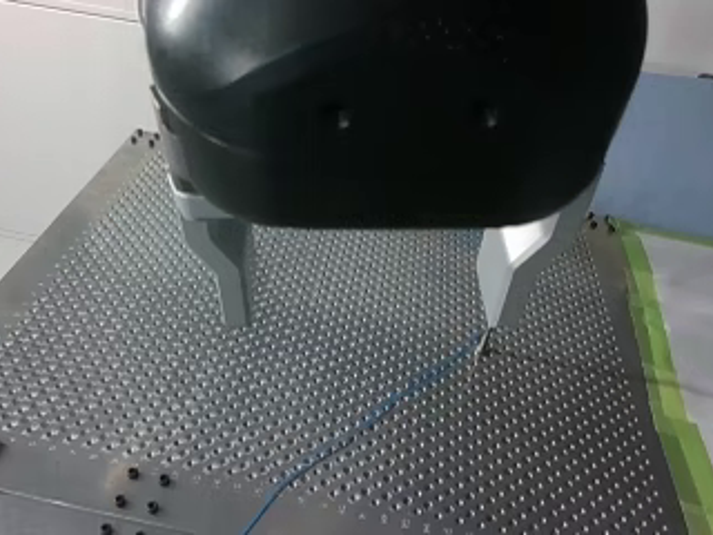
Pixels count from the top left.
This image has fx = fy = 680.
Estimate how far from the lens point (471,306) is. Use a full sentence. In camera coordinates, point (471,306) has a depth of 90.2 centimetres.
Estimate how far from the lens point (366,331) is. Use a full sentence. In camera coordinates, point (366,331) has a depth of 83.3 centimetres.
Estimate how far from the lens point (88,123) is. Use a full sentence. In camera coordinates, point (88,123) has a depth of 168.3 centimetres.
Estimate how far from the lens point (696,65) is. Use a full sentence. In camera coordinates, point (696,65) has a depth of 162.7 centimetres.
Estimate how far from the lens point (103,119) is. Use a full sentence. In camera coordinates, point (103,119) has a depth of 167.2 centimetres.
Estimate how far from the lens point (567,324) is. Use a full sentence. In camera coordinates, point (567,324) has a depth of 90.4 centimetres.
